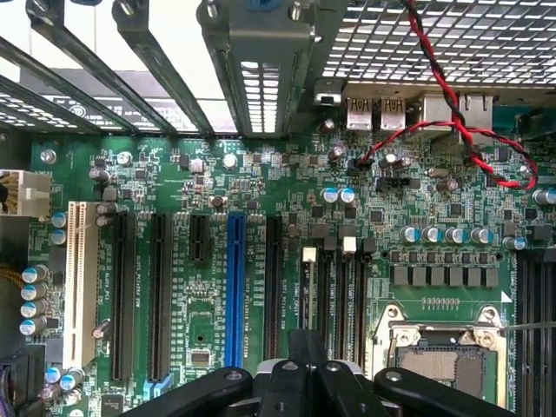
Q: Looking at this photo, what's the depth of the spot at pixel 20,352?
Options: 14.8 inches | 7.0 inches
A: 7.0 inches
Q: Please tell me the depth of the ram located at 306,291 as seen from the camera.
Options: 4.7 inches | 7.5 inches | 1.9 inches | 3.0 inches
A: 7.5 inches
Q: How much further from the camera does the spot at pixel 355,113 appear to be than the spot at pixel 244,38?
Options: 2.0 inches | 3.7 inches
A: 3.7 inches
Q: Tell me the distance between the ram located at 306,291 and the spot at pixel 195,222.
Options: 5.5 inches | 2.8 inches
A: 2.8 inches
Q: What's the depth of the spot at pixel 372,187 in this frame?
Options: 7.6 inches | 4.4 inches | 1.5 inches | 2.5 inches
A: 7.6 inches
